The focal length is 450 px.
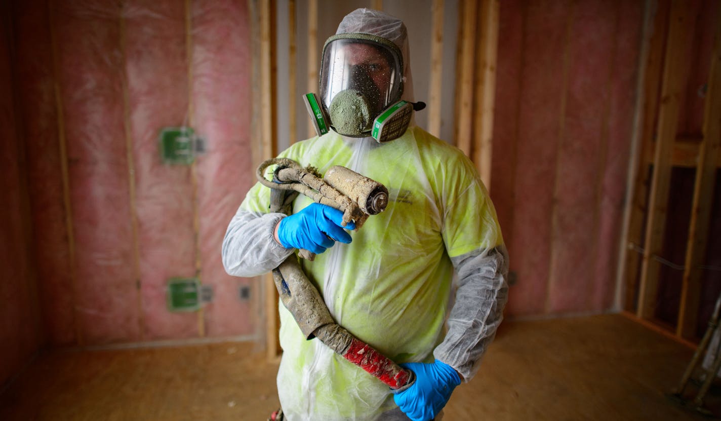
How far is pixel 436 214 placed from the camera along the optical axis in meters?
1.18

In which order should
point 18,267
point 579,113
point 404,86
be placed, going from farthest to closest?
point 579,113 > point 18,267 > point 404,86

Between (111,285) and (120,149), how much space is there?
90 centimetres

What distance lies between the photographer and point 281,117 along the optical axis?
8.95 ft

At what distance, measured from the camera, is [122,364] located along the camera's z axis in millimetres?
2832

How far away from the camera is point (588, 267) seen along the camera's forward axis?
3645 millimetres

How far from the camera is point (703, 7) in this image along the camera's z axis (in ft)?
10.1

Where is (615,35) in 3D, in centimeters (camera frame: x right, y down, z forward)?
(192, -132, 336)

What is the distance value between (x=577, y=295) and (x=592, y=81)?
1698 mm

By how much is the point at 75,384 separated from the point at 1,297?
0.64 metres

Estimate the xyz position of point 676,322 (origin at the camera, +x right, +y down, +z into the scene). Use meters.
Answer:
(2.42, 0.86, 3.41)

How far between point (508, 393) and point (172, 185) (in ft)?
8.03

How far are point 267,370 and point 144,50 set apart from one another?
212 centimetres

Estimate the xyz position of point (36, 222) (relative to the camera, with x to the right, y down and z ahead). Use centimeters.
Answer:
(-204, 8, 279)

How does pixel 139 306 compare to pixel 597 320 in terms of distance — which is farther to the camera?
pixel 597 320

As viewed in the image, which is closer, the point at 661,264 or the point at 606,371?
the point at 606,371

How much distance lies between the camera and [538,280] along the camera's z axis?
11.7ft

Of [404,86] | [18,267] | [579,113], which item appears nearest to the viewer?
[404,86]

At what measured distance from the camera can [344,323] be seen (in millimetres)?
1185

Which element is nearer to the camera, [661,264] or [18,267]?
[18,267]

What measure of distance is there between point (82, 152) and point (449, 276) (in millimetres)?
2540

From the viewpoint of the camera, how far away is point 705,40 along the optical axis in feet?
10.2

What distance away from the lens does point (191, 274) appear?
9.93ft
